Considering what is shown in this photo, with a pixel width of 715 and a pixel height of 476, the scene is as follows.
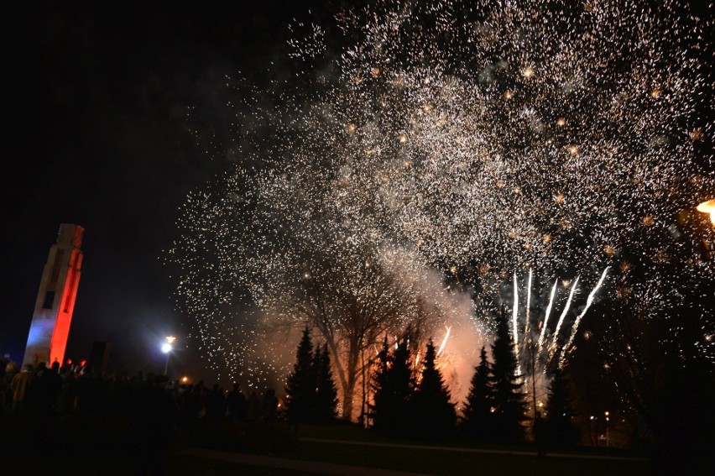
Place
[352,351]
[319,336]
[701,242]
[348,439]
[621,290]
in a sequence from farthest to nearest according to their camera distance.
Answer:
[319,336]
[352,351]
[348,439]
[621,290]
[701,242]

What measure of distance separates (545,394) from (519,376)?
16.8 meters

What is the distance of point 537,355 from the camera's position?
44.6 meters

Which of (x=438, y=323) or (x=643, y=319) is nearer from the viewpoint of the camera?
(x=643, y=319)

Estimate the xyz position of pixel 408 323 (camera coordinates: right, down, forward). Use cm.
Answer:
(386, 651, 4056)

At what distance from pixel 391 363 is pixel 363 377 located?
897cm

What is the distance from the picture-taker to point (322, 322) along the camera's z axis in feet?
131

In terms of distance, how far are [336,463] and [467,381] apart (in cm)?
3911

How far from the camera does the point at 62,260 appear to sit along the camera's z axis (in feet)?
142

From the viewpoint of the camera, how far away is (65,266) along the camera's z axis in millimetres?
43156

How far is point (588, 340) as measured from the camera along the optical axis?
34.8 metres

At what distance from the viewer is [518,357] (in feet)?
128

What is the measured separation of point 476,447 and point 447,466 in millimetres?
9914

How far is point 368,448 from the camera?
712 inches

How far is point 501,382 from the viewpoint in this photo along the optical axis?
3497 centimetres

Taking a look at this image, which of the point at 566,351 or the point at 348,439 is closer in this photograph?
the point at 348,439

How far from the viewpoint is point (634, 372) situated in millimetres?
12391

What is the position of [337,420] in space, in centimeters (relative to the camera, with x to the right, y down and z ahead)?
(-133, 1231, 3603)

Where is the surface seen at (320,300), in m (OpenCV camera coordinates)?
(-2.77, 4.60, 39.50)

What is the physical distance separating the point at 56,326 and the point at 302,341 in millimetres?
19218

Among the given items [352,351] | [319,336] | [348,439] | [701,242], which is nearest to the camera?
[701,242]

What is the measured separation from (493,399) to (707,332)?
18.9m

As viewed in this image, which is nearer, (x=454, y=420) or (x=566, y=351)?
(x=454, y=420)
